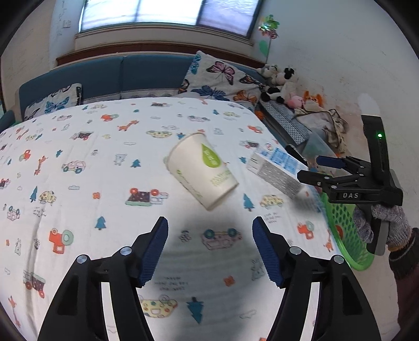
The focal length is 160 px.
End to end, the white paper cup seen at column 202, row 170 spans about 8.7 cm.
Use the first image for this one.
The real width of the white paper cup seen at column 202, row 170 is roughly 6.0 cm.
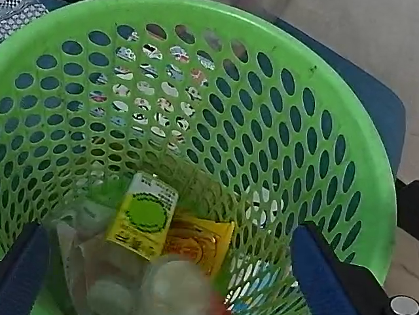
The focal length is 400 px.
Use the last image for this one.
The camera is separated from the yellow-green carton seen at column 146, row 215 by 38.7 cm.
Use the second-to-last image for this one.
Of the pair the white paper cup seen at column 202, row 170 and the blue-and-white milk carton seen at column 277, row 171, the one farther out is the blue-and-white milk carton.
